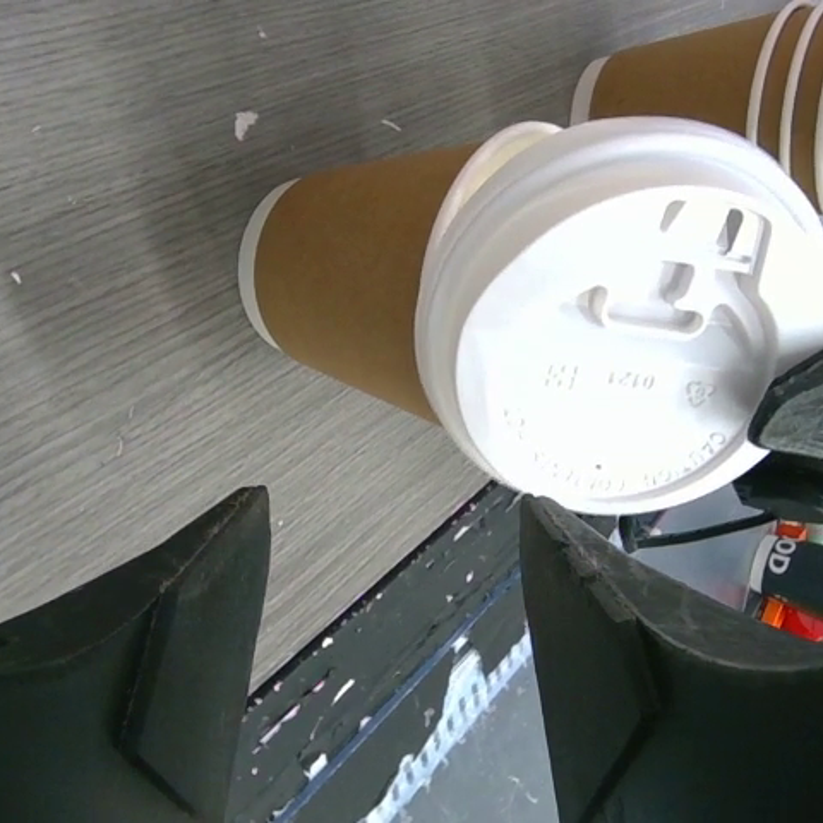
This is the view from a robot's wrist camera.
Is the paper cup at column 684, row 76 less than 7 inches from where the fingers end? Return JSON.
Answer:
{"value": false}
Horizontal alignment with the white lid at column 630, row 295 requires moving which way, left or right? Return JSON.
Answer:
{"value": "right"}
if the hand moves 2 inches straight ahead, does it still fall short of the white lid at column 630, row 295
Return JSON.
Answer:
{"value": false}
